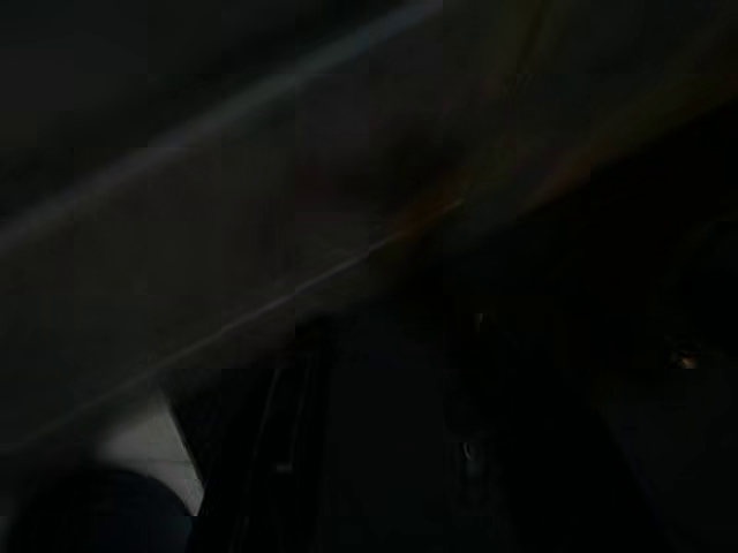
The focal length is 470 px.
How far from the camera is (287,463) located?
72mm

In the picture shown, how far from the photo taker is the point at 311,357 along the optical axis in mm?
92

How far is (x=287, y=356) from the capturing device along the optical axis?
0.092 m

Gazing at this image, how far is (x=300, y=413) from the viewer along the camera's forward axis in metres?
0.079

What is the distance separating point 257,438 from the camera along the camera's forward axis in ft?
0.243
